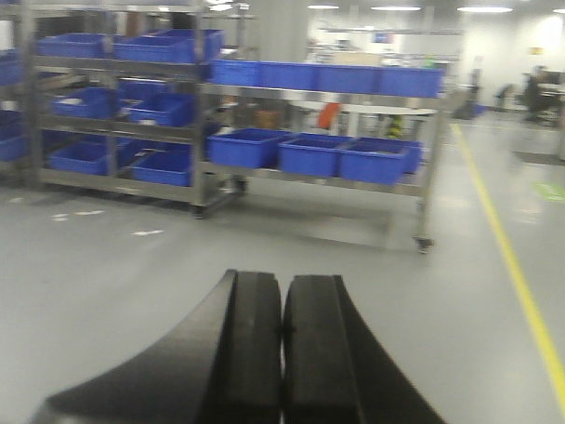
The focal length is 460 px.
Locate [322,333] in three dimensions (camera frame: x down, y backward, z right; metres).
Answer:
(0.023, -0.089, 0.008)

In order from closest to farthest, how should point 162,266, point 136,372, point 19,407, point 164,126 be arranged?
1. point 136,372
2. point 19,407
3. point 162,266
4. point 164,126

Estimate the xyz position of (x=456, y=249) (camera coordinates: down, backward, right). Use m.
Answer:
(0.214, -2.684, 0.997)

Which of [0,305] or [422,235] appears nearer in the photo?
[0,305]

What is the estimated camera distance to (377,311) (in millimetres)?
1975

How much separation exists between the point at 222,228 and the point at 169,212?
18.15 inches

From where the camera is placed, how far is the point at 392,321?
6.253ft

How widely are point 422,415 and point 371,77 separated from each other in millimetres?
2633

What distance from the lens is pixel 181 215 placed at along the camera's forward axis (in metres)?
3.031

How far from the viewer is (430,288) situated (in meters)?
2.218

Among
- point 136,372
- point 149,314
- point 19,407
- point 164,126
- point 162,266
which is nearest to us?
point 136,372

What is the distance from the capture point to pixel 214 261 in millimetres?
2375

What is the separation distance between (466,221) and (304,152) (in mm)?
1271

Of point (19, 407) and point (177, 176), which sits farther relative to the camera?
point (177, 176)

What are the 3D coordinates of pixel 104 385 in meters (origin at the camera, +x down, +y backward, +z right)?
(0.025, -0.067, -0.026)

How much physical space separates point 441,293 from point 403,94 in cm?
106.8

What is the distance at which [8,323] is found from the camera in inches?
69.36

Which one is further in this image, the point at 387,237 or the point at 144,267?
the point at 387,237

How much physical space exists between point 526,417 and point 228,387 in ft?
5.358

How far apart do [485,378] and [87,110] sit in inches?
115.55

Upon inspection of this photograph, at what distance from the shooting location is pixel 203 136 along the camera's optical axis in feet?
9.763

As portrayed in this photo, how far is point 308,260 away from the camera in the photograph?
243.7 centimetres

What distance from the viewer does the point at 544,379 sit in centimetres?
159.8
